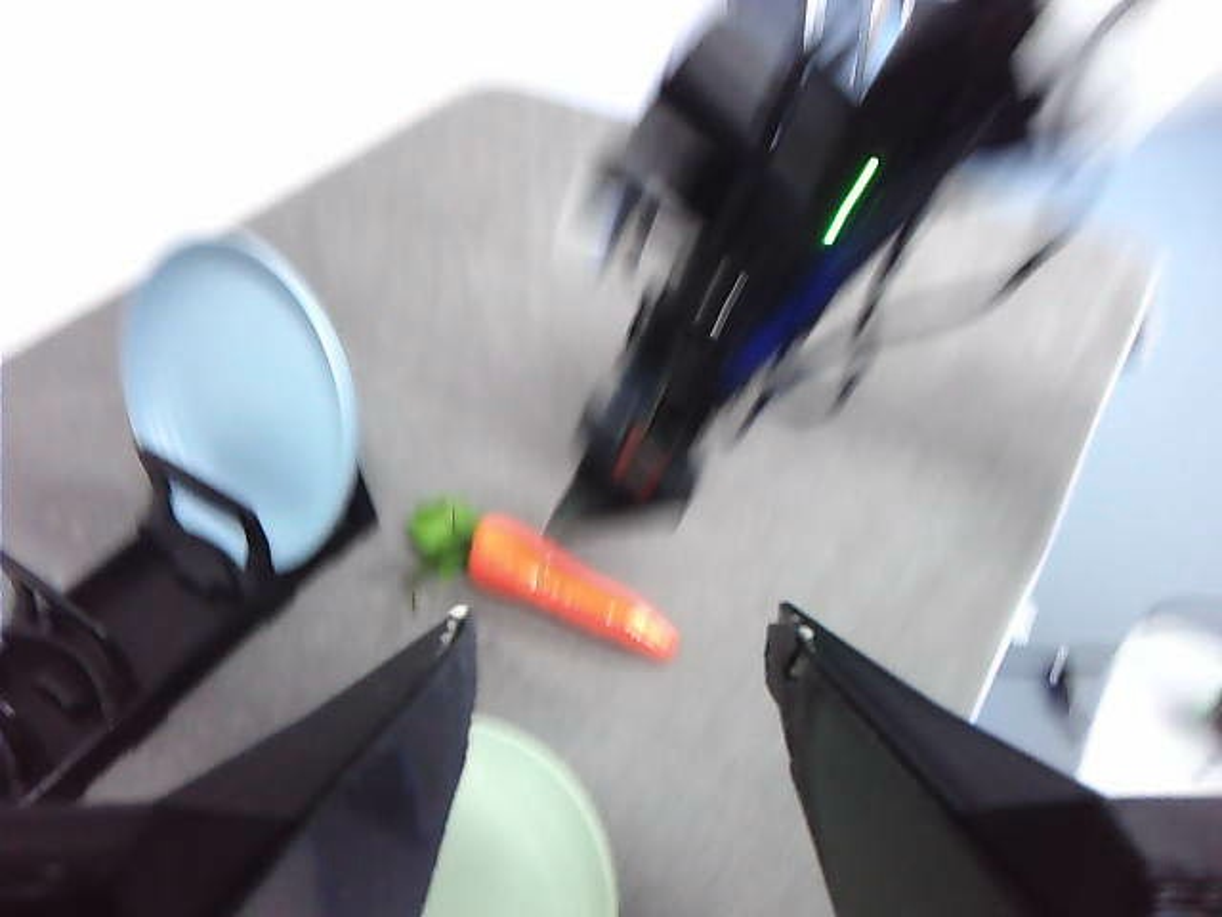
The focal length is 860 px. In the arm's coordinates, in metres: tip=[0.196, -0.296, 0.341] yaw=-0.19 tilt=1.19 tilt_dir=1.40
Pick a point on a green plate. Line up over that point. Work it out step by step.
Green plate: pixel (524, 849)
Spot straight below the gripper: below the picture
Gap right in the picture ≈ -0.066 m
Gap up in the picture ≈ 0.111 m
Picture right, in the arm's axes = (cos(yaw), sin(yaw)) = (cos(-0.19), sin(-0.19)) = (0.982, -0.189)
Picture up, in the arm's axes = (-sin(yaw), cos(yaw)) = (0.189, 0.982)
Move = gap right * picture right + gap up * picture up = -0.066 * (0.982, -0.189) + 0.111 * (0.189, 0.982) = (-0.044, 0.121) m
New position = tip + move = (0.196, -0.296) + (-0.044, 0.121) = (0.152, -0.175) m
Distance to move = sqrt((-0.044)^2 + 0.121^2) = 0.129 m
Lined up before the move (within 0.02 m)? 0.129 >= 0.02, so no
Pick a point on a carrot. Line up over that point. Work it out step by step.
Carrot: pixel (516, 564)
Spot straight below the gripper: below the picture
Gap right in the picture ≈ -0.079 m
Gap up in the picture ≈ 0.264 m
Picture right, in the arm's axes = (cos(yaw), sin(yaw)) = (cos(-0.19), sin(-0.19)) = (0.982, -0.189)
Picture up, in the arm's axes = (-sin(yaw), cos(yaw)) = (0.189, 0.982)
Move = gap right * picture right + gap up * picture up = -0.079 * (0.982, -0.189) + 0.264 * (0.189, 0.982) = (-0.028, 0.274) m
New position = tip + move = (0.196, -0.296) + (-0.028, 0.274) = (0.168, -0.022) m
Distance to move = sqrt((-0.028)^2 + 0.274^2) = 0.275 m
Lined up before the move (within 0.02 m)? 0.275 >= 0.02, so no
